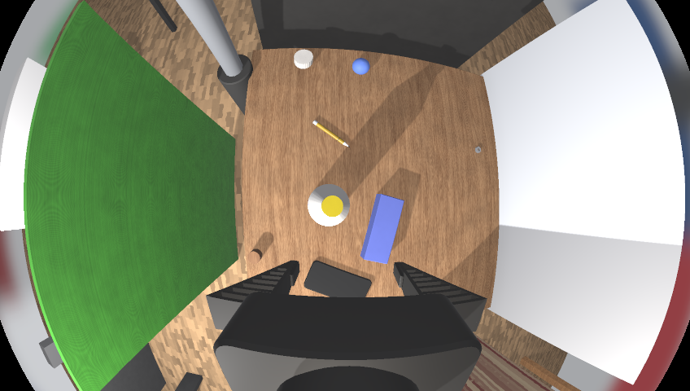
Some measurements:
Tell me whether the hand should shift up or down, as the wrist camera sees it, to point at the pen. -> up
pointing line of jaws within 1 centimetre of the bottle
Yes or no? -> no
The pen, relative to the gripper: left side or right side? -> left
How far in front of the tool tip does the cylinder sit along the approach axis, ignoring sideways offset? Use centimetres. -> 28.5 centimetres
